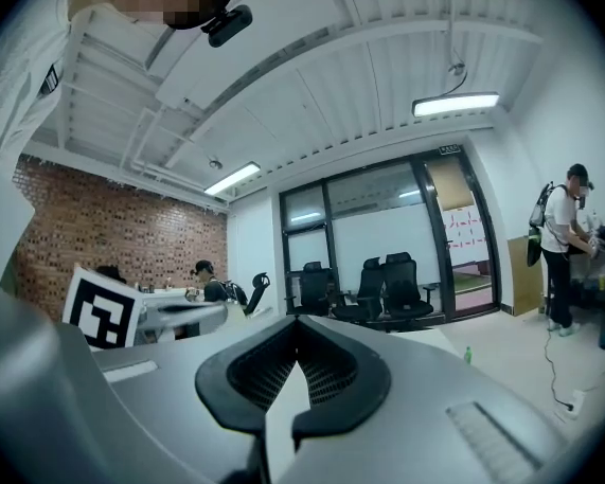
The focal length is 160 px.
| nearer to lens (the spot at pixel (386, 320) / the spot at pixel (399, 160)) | the spot at pixel (386, 320) |
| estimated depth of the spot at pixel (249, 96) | 135 centimetres |
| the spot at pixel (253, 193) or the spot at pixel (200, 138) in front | the spot at pixel (200, 138) |
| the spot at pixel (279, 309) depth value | 261 centimetres |
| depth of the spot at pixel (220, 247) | 323 centimetres |
